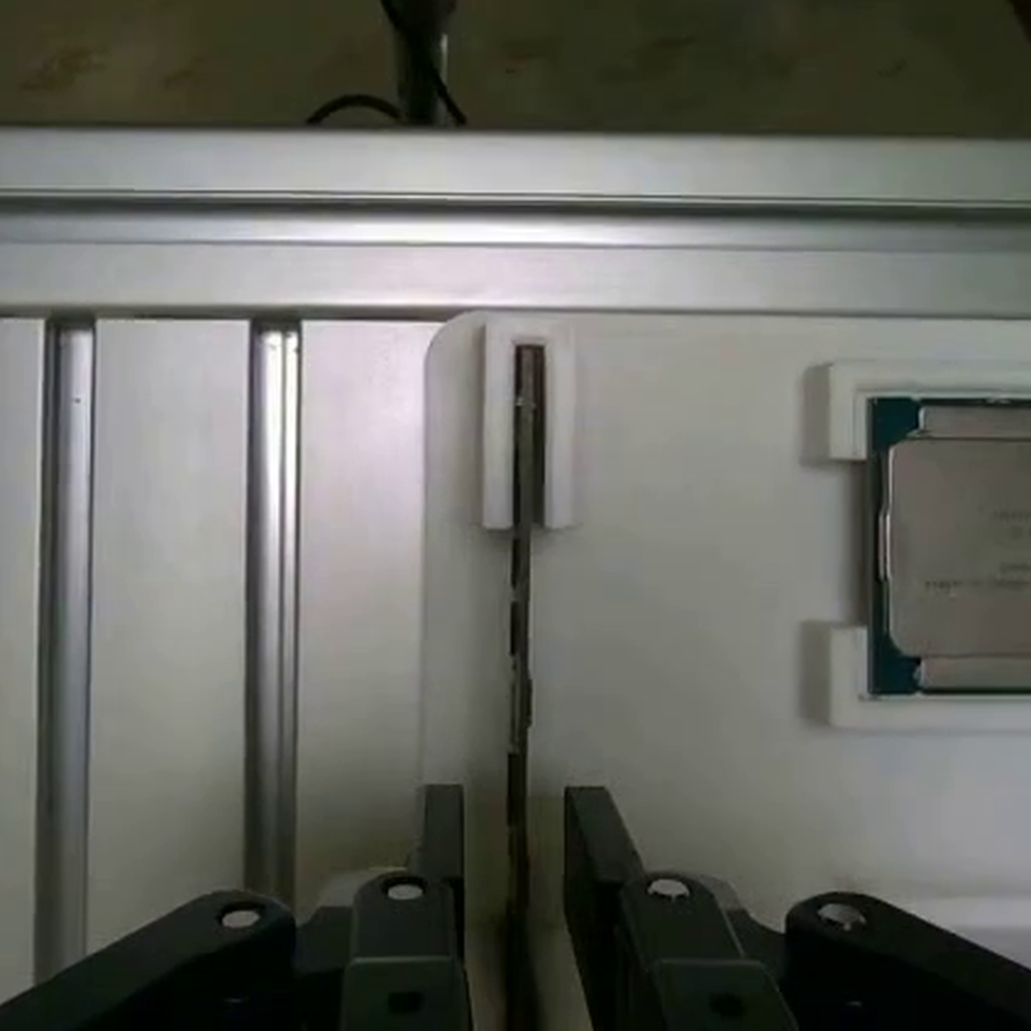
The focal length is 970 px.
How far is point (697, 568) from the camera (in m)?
0.178
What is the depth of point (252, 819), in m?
0.184
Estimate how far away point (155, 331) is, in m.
0.187
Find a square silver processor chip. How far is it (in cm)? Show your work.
Position in the image: (1002, 531)
Endpoints: (1004, 440), (1004, 687)
Size in pixels = 687 - 440 = 247 px
True size ≈ 4.3 cm
Distance from the camera = focal length × true size / size in pixels = 970 × 4.3 / 247 = 16.9 cm
